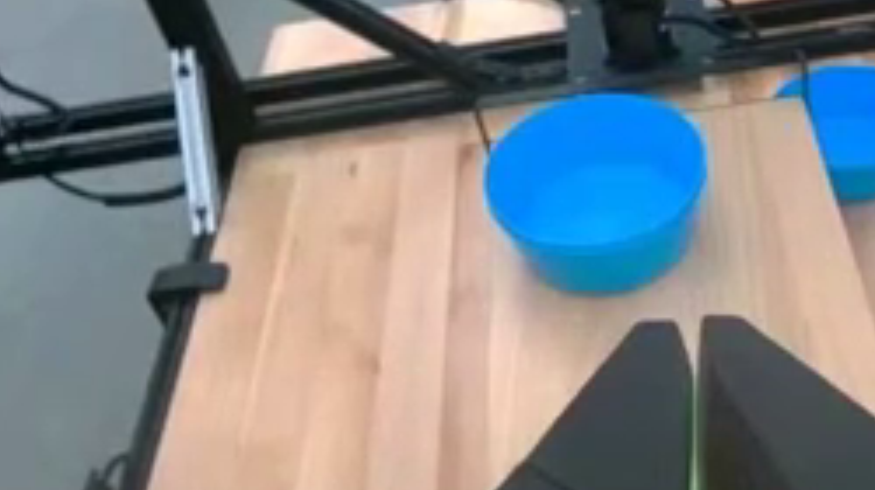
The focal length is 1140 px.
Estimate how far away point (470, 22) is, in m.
1.087
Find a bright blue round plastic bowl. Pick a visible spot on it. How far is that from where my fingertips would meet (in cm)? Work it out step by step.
Where the fingertips would meet: pixel (695, 366), depth ≈ 10.9 cm
Bright blue round plastic bowl: pixel (600, 162), depth ≈ 64.5 cm
Forward = object depth - fingertip depth = 64.5 - 10.9 = 53.6 cm
Right of the fingertips ≈ -0.2 cm
Down from the fingertips ≈ -2.4 cm
Distance = √(forward² + right² + down²) = √(53.6² + (-0.2)² + (-2.4)²) = 53.7 cm
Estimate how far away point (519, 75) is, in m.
0.972
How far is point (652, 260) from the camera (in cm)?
58.8
